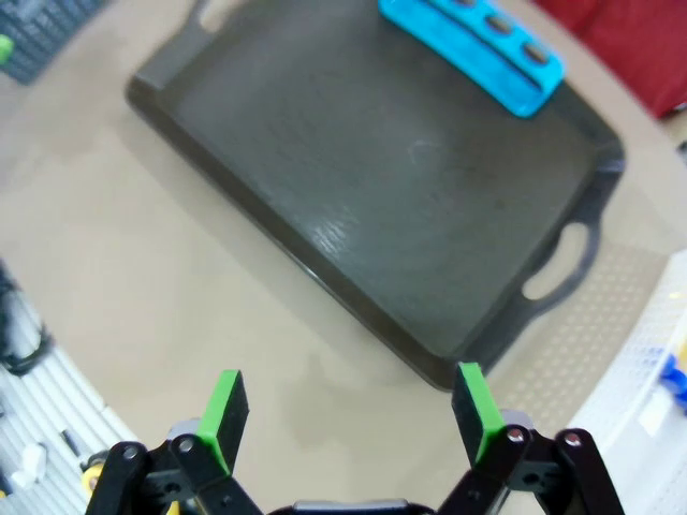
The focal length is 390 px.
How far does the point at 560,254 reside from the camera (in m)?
0.30

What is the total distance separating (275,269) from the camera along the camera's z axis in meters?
0.30

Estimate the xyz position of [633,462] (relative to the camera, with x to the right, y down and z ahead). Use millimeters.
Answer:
(297, 204, 283)

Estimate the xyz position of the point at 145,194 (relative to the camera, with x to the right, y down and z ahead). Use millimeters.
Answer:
(-174, -61, 308)

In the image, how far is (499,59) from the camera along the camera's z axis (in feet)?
0.90

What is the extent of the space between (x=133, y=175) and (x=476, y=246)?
0.990 ft

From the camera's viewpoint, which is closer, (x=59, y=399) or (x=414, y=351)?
(x=414, y=351)

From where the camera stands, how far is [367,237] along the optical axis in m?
0.30

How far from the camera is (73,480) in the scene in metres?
0.41

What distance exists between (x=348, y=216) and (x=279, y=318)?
95 mm

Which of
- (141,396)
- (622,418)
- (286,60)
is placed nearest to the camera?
(622,418)

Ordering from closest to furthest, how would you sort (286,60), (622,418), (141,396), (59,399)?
(622,418) → (141,396) → (286,60) → (59,399)

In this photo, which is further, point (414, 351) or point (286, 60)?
point (286, 60)

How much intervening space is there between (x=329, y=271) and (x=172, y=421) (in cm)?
18.5

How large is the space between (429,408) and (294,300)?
0.14 m

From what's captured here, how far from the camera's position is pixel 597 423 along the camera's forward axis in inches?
9.92

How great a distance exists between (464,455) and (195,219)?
11.69 inches

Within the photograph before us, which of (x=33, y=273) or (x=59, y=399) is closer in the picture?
(x=33, y=273)

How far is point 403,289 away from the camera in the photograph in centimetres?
29.7

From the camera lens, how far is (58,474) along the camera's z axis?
409 millimetres

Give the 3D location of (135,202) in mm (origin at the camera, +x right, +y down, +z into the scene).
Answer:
(-184, -55, 307)

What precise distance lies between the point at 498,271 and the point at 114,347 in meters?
0.33

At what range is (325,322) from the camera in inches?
11.75
